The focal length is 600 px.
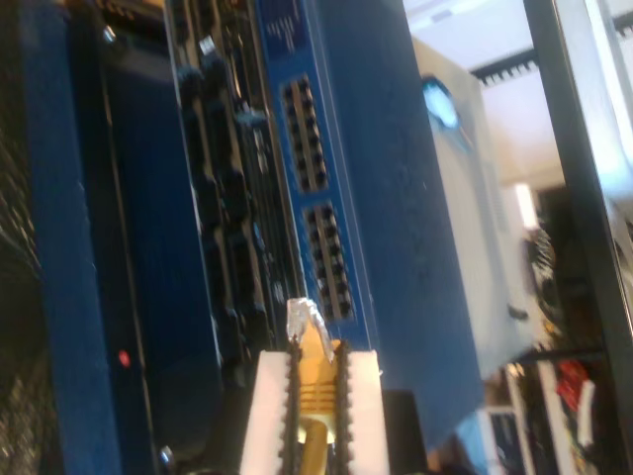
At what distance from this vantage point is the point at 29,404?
1.451ft

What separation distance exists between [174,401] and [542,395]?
2.306 metres

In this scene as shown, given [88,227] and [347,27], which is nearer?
[347,27]

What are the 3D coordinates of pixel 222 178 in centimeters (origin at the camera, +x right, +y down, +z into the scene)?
(-7.9, -4.4, 47.0)

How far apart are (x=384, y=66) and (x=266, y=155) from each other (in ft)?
0.528

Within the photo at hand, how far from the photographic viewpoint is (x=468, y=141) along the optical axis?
866 mm

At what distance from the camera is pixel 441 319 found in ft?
1.772

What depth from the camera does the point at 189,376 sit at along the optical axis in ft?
1.963

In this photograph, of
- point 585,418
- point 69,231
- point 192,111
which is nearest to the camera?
point 192,111

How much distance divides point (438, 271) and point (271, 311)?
0.183 metres

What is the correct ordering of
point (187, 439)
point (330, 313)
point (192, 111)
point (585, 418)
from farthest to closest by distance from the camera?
point (585, 418) > point (187, 439) > point (192, 111) > point (330, 313)

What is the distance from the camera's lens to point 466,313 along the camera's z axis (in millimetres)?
599

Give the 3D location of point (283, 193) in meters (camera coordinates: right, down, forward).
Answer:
(-0.030, -0.031, 0.452)

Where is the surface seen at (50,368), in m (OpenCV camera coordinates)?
(-0.209, 0.103, 0.465)

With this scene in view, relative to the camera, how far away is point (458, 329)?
57.1 centimetres

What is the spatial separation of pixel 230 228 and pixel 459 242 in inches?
14.98

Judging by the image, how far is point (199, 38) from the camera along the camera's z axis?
0.479m

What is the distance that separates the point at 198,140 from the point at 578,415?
7.890ft

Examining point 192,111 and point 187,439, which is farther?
point 187,439

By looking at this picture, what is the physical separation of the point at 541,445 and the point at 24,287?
2488 mm

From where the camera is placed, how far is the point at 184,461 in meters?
0.563

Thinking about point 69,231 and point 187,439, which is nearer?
point 69,231

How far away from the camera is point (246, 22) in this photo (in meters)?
0.456
